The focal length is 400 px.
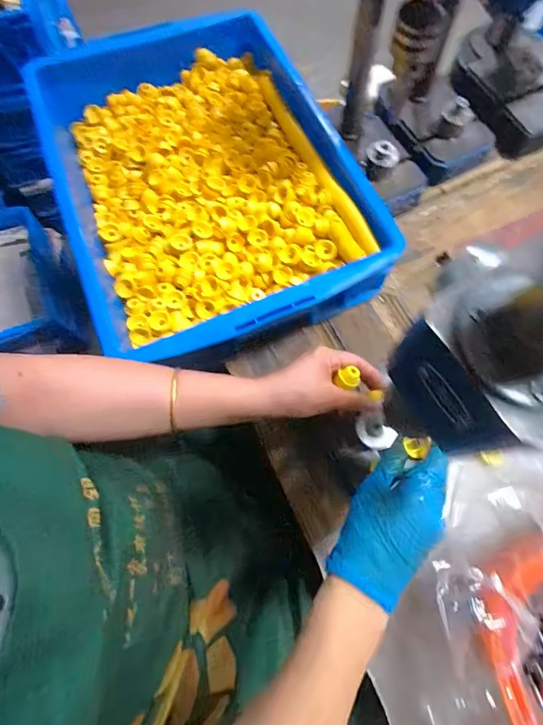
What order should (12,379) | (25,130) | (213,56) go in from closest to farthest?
(12,379), (213,56), (25,130)

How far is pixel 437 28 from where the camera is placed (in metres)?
0.350

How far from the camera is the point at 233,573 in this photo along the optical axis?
47.6 cm

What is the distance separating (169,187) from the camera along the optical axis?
0.541 meters

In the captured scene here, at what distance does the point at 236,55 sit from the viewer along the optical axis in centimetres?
58.2

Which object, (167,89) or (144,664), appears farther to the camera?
(167,89)

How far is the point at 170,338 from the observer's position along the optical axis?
0.419 meters

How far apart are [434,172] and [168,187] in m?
0.410

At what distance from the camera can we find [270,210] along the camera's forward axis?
0.498 m

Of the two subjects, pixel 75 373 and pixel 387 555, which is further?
pixel 75 373

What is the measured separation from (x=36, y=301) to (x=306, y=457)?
0.889m

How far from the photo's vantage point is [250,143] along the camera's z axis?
0.553m

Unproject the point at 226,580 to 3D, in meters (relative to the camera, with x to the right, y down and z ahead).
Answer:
(-0.045, 0.231, 0.471)

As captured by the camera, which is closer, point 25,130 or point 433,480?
point 433,480

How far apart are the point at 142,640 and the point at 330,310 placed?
0.386m

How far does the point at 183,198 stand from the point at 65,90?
0.248 m

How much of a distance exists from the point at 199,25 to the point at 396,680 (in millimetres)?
841

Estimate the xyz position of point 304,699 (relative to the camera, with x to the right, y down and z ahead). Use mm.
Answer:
(25, 219, 289)

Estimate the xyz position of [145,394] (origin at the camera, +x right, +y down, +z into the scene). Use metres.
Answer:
(-0.108, 0.025, 0.368)

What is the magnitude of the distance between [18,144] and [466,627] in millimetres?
1144

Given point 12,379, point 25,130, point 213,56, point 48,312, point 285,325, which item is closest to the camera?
point 12,379

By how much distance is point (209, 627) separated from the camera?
0.453 meters

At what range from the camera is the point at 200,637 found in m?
0.449
